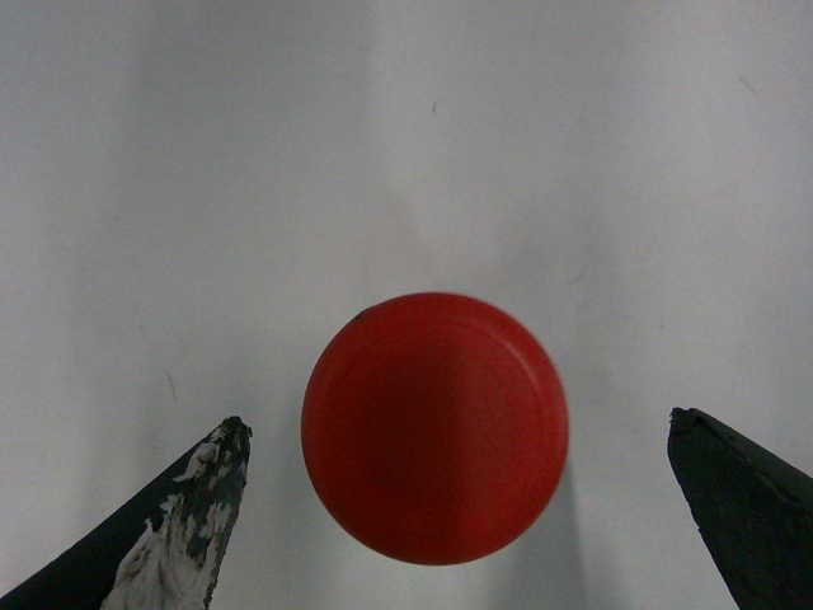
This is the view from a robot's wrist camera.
left-right and up-down from the gripper axis to the red button (millimetres)	left 7 / up 18
